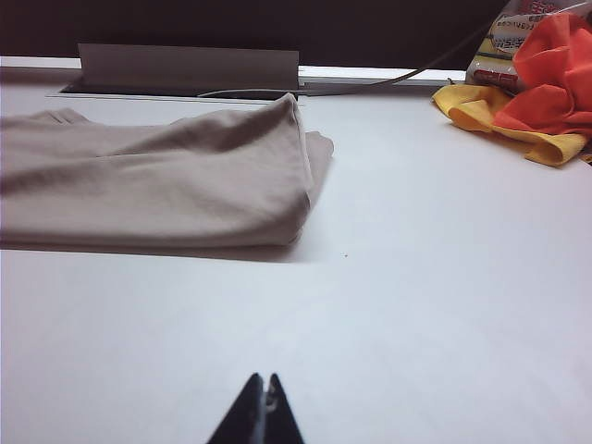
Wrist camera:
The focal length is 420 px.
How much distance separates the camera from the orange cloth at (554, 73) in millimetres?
544
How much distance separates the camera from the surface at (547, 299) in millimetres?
313
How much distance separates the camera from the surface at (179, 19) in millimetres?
697
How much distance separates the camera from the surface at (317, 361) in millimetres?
259
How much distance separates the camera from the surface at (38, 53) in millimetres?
728
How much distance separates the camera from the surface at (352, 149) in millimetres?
524
